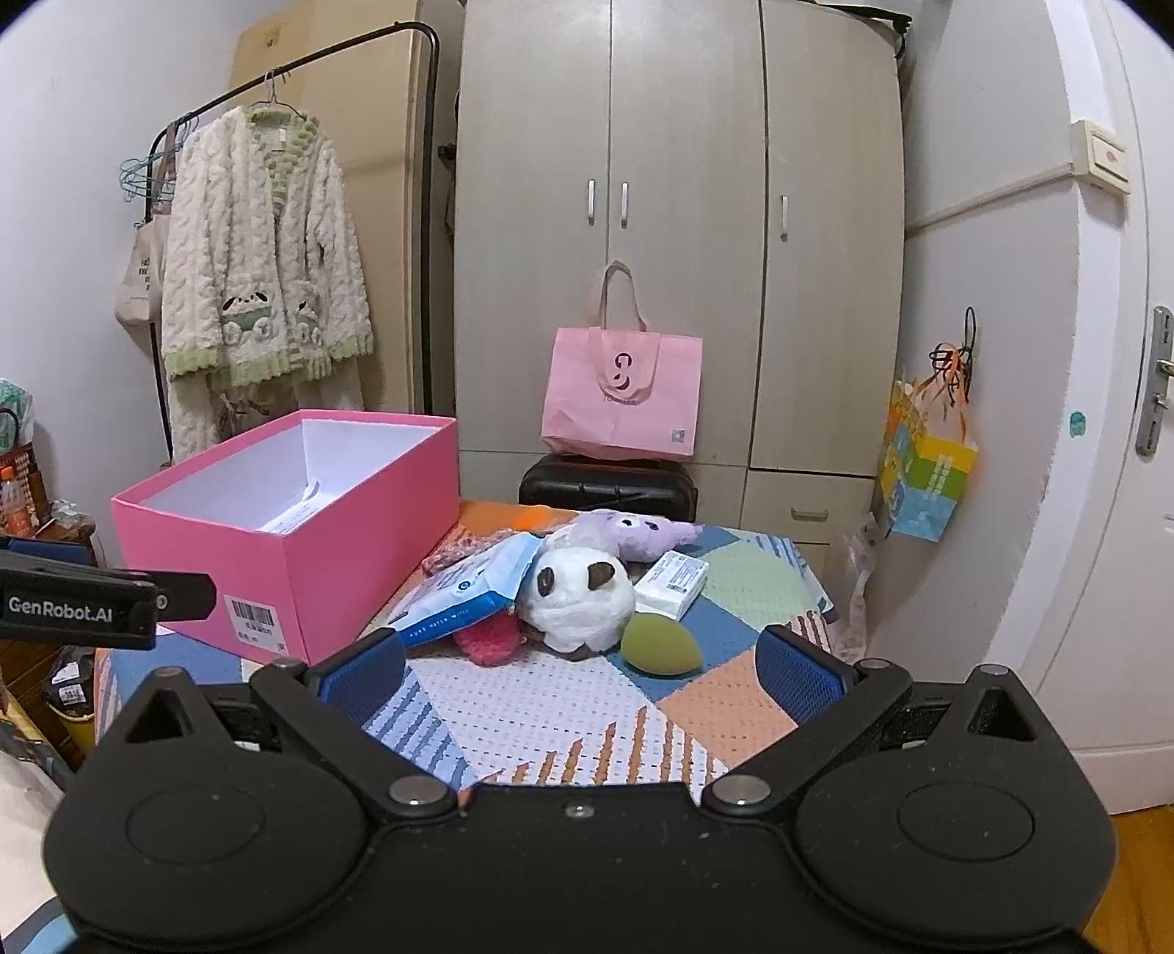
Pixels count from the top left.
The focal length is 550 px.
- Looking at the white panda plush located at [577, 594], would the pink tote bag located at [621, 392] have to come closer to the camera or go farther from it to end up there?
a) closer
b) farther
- a)
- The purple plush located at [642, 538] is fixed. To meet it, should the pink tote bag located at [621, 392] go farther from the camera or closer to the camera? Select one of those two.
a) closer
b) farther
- a)
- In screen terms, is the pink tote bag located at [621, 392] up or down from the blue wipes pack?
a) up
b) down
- a)
